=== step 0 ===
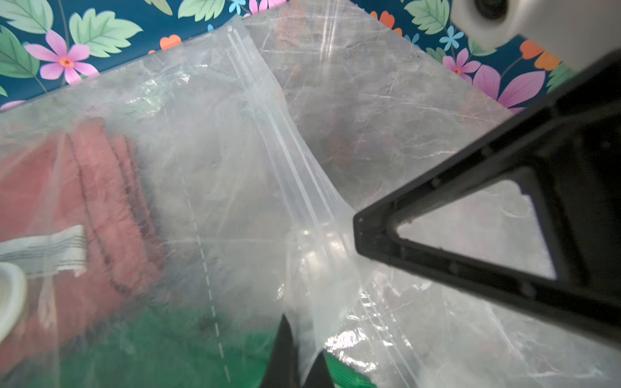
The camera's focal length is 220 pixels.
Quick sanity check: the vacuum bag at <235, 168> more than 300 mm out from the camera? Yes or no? No
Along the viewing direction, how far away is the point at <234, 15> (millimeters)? Estimated at 352 mm.
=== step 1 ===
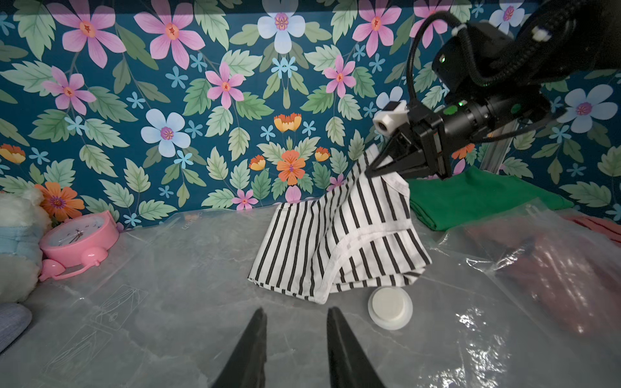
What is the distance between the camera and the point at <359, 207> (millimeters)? Somewhere near 300 mm.
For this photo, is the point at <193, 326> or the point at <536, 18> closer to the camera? The point at <536, 18> is closer to the camera.
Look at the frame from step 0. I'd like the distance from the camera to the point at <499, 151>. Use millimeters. Roughly 63 mm.
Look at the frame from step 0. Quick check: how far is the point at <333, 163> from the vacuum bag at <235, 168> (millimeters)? Just about 106 mm.
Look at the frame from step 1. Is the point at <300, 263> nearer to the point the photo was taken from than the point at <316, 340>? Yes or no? No
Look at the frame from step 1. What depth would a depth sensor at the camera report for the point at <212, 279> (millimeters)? The point at <212, 279> sits about 348 mm away.
